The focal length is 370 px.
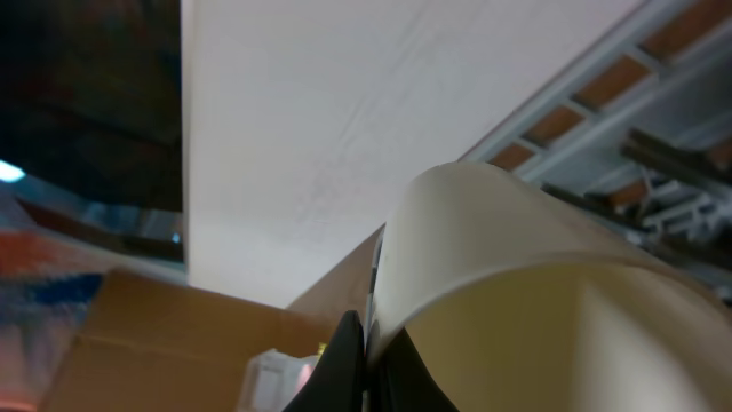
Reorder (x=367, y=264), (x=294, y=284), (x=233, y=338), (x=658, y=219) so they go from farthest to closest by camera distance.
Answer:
(x=233, y=338) > (x=294, y=284) > (x=367, y=264) > (x=658, y=219)

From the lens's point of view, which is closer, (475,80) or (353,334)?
(353,334)

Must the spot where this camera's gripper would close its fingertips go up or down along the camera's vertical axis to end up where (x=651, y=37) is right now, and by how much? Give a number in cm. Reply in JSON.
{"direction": "up", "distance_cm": 11.6}

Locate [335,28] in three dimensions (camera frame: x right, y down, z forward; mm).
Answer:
(-27, -174, 365)

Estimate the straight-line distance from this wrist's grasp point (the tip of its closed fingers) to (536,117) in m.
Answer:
0.197

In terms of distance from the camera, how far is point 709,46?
0.176m

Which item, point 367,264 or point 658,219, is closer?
point 658,219

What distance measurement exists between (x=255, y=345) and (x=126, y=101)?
100.2 centimetres

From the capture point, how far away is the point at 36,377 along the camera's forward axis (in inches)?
41.23

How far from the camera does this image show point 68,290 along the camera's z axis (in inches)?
45.78

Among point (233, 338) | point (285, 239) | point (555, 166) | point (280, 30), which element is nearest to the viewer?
point (555, 166)

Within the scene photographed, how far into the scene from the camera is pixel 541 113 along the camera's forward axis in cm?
22.9

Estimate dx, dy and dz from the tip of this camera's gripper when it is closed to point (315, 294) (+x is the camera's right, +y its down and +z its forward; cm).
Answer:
(-13.0, 21.2, 91.9)

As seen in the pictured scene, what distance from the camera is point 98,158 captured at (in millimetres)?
1219

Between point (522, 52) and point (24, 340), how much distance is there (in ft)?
4.757

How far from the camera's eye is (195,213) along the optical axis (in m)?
0.788

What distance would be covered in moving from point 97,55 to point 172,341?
108.3 centimetres

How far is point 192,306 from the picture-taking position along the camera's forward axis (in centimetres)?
128.4

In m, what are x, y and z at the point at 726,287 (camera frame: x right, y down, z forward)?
(0.176, 0.040, 0.178)

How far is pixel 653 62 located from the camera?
18.7 cm

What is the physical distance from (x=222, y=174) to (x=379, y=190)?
271 millimetres

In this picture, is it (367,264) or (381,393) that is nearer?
(381,393)

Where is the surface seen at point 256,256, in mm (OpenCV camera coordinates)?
(-271, 134, 950)

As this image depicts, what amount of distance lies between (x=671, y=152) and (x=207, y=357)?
1.368 meters

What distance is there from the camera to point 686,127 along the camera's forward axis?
211 mm

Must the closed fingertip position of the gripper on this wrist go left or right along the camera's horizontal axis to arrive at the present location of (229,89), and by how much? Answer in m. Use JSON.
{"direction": "left", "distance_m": 0.166}

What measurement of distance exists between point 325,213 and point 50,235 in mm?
1078
